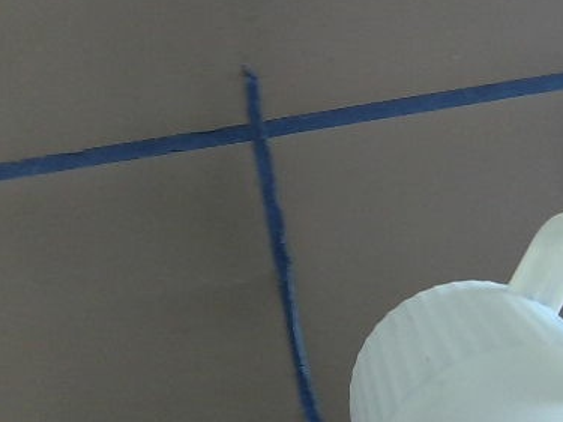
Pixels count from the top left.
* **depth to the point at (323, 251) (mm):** 384
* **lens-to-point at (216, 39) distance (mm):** 401
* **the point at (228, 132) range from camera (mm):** 394
